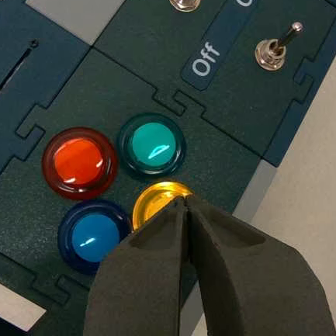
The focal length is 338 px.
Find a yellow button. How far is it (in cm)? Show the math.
Pixel: (154, 200)
Edges: (132, 215), (181, 183)
Apparent size = √((181 - 132)² + (215 - 183)²) = 59 px
Actual size ≈ 2.7 cm
Distance = focal length × actual size / apparent size = 338 × 2.7 / 59 = 15.5 cm
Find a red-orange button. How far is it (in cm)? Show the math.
Pixel: (79, 162)
Edges: (41, 163), (117, 163)
Apparent size = 117 - 41 = 76 px
Actual size ≈ 3.3 cm
Distance = focal length × actual size / apparent size = 338 × 3.3 / 76 = 14.7 cm
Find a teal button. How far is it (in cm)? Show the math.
Pixel: (150, 142)
Edges: (117, 144), (185, 144)
Apparent size = 185 - 117 = 68 px
Actual size ≈ 3.1 cm
Distance = focal length × actual size / apparent size = 338 × 3.1 / 68 = 15.4 cm
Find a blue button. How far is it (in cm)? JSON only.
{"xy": [95, 237], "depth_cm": 14.2}
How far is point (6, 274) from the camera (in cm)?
14.0
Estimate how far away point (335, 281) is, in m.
0.255
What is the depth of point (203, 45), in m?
0.169
